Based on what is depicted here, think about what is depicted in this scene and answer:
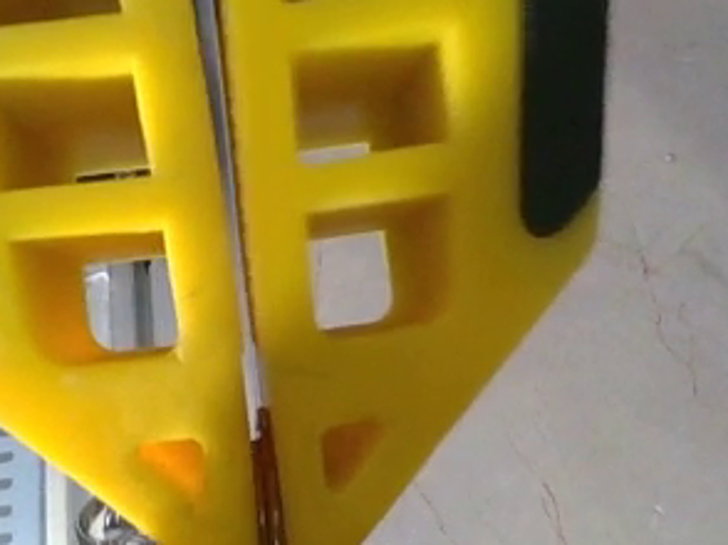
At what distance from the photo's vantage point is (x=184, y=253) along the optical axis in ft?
0.221

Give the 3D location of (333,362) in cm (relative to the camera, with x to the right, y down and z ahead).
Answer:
(-0.2, 0.7, 7.2)

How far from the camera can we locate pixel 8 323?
67 millimetres

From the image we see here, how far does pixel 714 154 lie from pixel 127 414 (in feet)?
1.266

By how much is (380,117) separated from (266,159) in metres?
0.017

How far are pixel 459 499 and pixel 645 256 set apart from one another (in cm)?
12.3

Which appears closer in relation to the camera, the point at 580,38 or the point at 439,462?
the point at 580,38

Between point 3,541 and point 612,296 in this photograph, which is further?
point 612,296

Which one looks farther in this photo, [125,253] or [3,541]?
[3,541]

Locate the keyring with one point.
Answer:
(273, 521)

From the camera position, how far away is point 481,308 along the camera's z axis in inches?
2.85

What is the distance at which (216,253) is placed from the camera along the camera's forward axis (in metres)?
0.068

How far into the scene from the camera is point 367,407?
74 mm

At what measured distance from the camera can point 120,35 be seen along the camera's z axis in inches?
2.44

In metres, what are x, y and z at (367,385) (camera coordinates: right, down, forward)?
(0.000, 0.008, 0.073)

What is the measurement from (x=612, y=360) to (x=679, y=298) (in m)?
0.037

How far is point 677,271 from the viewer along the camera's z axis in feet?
1.295

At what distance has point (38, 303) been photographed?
6.9 cm
